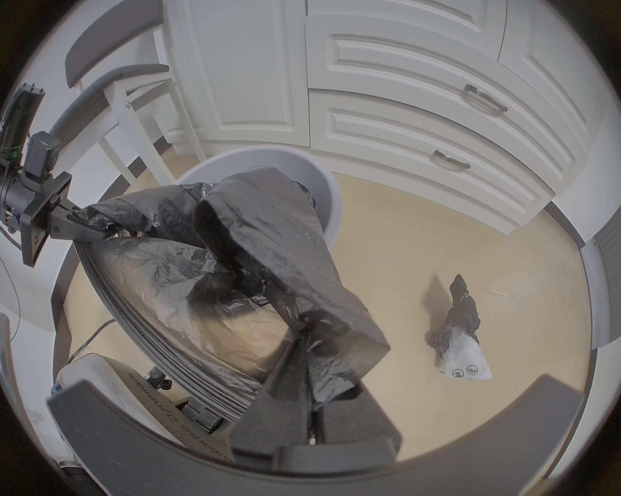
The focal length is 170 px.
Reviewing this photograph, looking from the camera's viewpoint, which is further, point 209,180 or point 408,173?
point 408,173

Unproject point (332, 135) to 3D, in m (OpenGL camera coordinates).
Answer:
(0.062, 0.320, -0.417)

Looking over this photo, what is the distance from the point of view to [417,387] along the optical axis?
242mm

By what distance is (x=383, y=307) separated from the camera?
0.329 metres

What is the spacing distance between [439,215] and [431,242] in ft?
0.405

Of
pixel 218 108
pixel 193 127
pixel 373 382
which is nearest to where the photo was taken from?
pixel 373 382

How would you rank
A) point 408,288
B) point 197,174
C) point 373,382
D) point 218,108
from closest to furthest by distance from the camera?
point 197,174 < point 373,382 < point 408,288 < point 218,108

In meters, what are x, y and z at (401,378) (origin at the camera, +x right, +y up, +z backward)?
(0.182, -0.261, -0.256)

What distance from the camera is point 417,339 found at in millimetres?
291

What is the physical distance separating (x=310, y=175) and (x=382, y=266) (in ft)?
0.917

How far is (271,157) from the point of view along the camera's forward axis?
217 millimetres

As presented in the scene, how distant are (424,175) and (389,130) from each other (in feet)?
0.554

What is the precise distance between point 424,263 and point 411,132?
33.2cm

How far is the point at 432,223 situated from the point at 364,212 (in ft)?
0.712

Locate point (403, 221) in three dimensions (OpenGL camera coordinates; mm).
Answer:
(265, 77, -437)

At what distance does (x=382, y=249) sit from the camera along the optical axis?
1.301ft

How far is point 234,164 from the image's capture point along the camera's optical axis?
0.221 m

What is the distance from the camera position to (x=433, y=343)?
269 mm

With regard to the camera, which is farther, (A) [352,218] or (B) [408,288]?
(A) [352,218]

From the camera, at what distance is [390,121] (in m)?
0.323

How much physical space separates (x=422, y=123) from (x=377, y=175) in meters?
0.210

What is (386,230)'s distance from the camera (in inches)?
16.70

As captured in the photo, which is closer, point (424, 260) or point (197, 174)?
point (197, 174)
